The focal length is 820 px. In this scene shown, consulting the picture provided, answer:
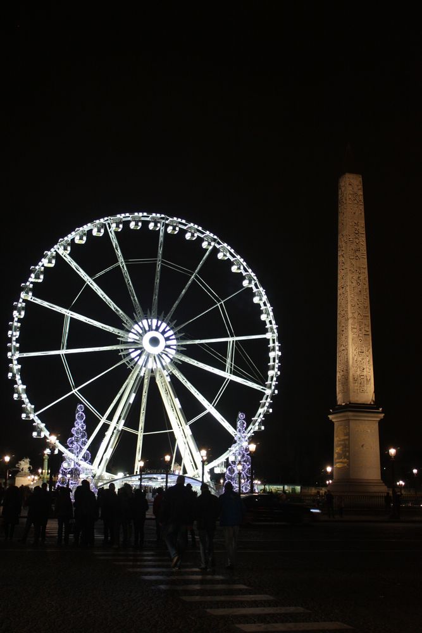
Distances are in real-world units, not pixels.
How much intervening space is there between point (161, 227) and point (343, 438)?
533 inches

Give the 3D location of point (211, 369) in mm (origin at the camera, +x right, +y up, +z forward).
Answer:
(0, -2502, 38344)

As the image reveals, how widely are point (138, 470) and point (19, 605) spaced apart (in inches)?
1346

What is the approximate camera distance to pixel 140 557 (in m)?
15.6

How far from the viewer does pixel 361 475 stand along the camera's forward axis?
39094 mm

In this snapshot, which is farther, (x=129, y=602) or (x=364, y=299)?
(x=364, y=299)

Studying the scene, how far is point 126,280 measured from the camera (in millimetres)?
38438

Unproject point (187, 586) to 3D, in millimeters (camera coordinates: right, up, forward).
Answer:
(-319, -3680, 11172)

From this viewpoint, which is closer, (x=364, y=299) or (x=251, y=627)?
(x=251, y=627)

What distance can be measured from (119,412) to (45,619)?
1187 inches

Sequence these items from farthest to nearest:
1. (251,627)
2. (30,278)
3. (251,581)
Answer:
(30,278)
(251,581)
(251,627)

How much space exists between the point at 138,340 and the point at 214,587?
27.0 metres

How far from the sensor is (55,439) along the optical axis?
3744 centimetres

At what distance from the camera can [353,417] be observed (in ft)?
126

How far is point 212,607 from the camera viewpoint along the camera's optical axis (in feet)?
30.5

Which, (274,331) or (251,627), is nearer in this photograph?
(251,627)

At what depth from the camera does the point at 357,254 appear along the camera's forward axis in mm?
39625

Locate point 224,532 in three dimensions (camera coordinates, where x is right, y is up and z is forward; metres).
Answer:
(0.23, -3.54, 13.44)

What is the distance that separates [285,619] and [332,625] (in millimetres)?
530

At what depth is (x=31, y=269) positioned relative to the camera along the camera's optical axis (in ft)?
123

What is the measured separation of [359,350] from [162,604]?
29982mm

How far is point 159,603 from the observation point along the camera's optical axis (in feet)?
31.3

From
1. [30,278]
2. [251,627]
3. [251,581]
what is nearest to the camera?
[251,627]
